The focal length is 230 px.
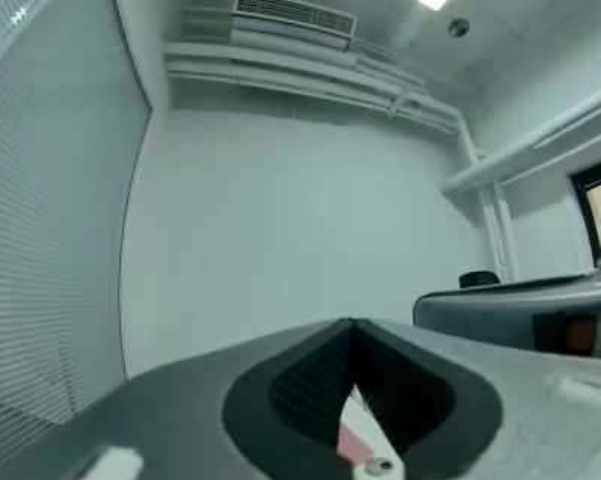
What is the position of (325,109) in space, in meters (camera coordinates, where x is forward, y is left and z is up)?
(1.864, -0.193, 1.196)

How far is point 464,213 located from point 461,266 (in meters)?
0.59

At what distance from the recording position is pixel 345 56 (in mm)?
1306

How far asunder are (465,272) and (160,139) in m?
2.92

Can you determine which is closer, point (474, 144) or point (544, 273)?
point (544, 273)

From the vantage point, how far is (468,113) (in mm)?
1725

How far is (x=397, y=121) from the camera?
202.8cm

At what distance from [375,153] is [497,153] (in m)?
1.08

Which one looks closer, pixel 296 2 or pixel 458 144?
pixel 296 2

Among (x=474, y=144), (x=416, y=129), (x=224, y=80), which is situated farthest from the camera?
(x=416, y=129)

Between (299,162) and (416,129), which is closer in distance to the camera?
(299,162)

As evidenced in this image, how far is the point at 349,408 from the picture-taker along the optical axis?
0.69 meters

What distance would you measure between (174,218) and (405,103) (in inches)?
82.65

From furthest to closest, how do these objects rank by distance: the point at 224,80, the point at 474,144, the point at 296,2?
the point at 474,144 → the point at 224,80 → the point at 296,2

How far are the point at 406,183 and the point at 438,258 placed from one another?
0.78m

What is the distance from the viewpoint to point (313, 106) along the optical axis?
184.6cm

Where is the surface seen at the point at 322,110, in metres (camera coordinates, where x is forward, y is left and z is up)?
(1.855, -0.165, 1.171)

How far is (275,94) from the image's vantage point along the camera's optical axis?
1.79 m

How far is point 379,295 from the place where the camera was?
169.2 cm

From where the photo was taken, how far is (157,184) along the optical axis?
1504 millimetres

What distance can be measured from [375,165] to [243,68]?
1.34 meters

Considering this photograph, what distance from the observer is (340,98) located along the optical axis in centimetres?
162.2

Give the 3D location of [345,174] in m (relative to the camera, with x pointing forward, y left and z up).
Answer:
(1.798, -0.360, 0.544)
